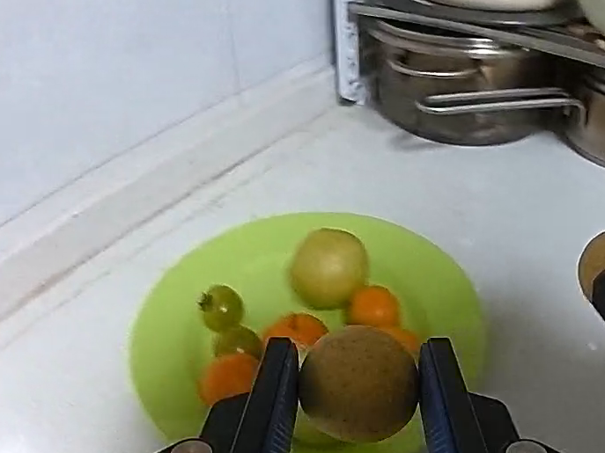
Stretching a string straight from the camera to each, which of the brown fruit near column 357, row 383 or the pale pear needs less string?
the brown fruit
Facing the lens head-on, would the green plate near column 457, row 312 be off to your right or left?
left
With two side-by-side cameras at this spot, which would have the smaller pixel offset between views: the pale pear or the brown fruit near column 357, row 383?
the pale pear
